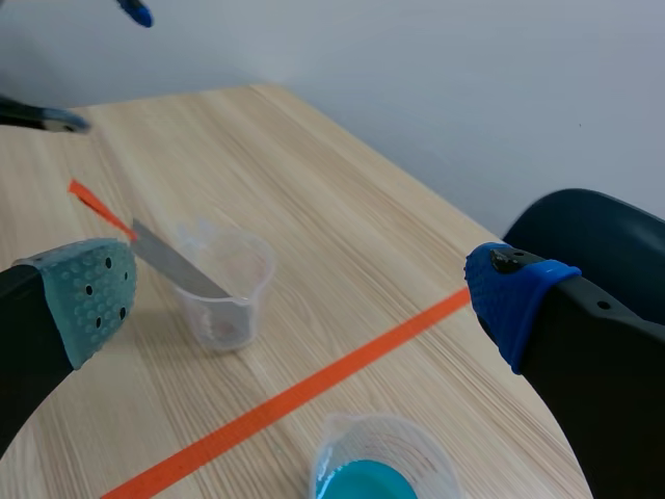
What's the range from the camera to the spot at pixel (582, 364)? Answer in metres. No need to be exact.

0.07 m

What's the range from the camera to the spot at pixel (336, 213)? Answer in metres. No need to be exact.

0.58 m

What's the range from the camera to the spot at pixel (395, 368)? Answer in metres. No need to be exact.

0.41 m

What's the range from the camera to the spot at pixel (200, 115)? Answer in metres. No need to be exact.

0.74 m

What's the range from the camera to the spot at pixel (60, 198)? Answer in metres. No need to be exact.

0.53 m

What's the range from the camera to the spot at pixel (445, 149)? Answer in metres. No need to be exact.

1.01 m

